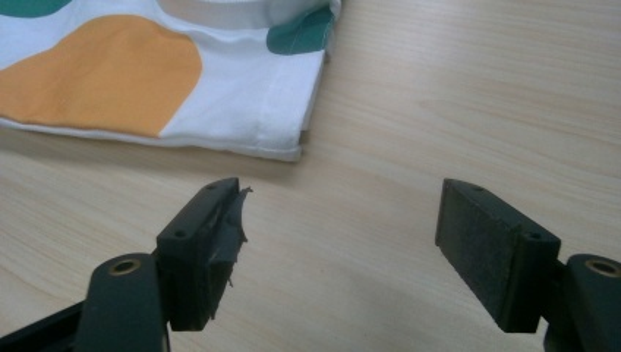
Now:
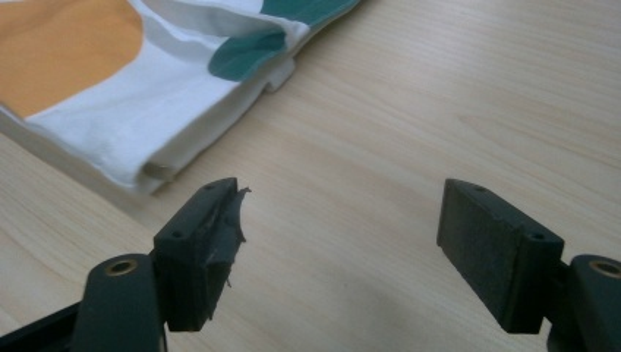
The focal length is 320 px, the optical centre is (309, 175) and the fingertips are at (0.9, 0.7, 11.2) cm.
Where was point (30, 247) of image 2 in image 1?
[15, 272]
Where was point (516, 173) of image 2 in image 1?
[478, 149]
